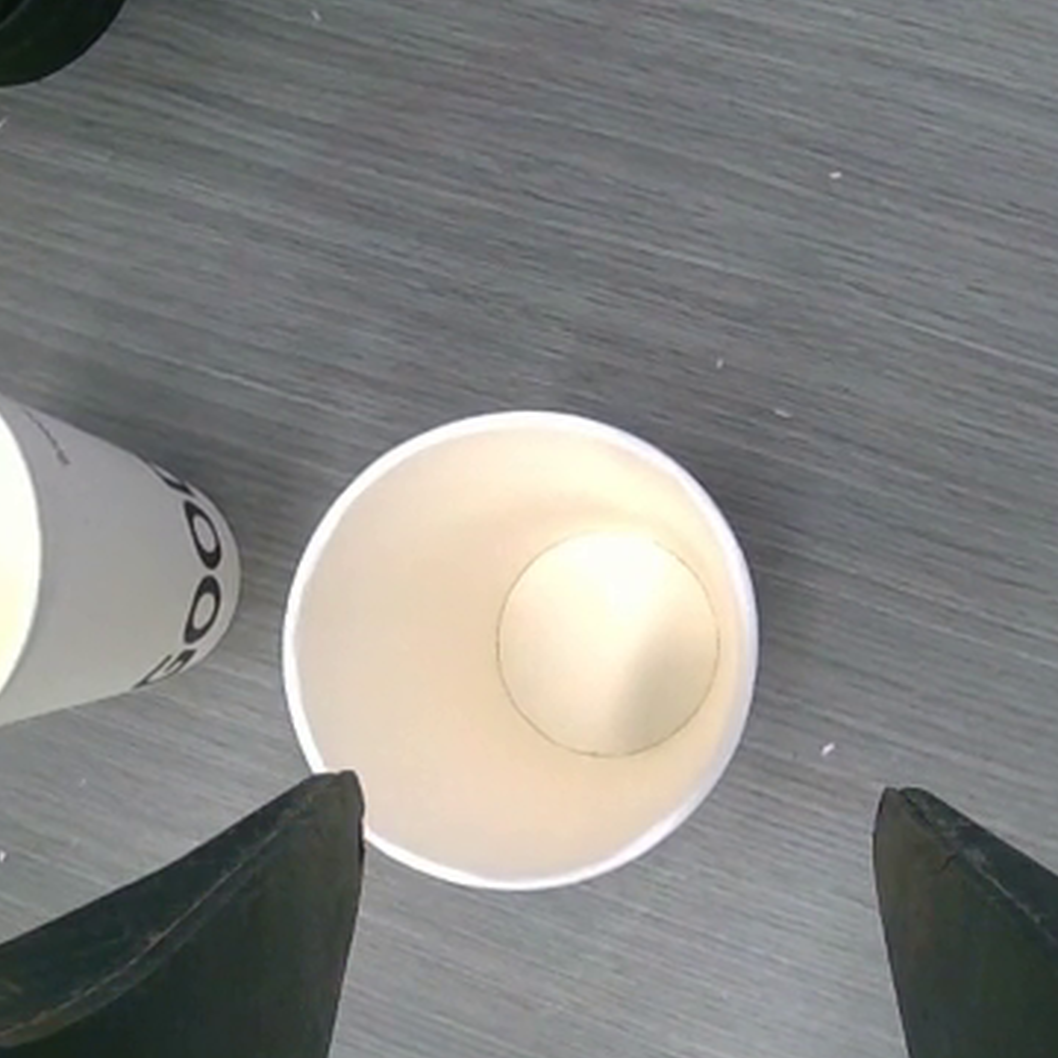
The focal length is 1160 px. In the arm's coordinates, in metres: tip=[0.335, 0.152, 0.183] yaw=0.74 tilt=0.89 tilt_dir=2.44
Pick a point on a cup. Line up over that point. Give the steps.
Cup: at (521, 630)
Going straight down, the gripper lands at: (676, 767)
Offset right in the picture ≈ -0.052 m
Offset up in the picture ≈ 0.030 m
Picture right, in the arm's axes = (cos(yaw), sin(yaw)) = (cos(0.74), sin(0.74)) = (0.738, 0.674)
Picture up, in the arm's axes = (-sin(yaw), cos(yaw)) = (-0.674, 0.738)
Move = offset right · picture right + offset up · picture up = -0.052 · (0.738, 0.674) + 0.030 · (-0.674, 0.738) = (-0.059, -0.013) m
Goal = tip + move = (0.335, 0.152) + (-0.059, -0.013) = (0.276, 0.139) m
Distance to move = √((-0.059)² + (-0.013)²) = 0.060 m
Lined up already (within 0.02 m)? 0.060 ≥ 0.02, so no
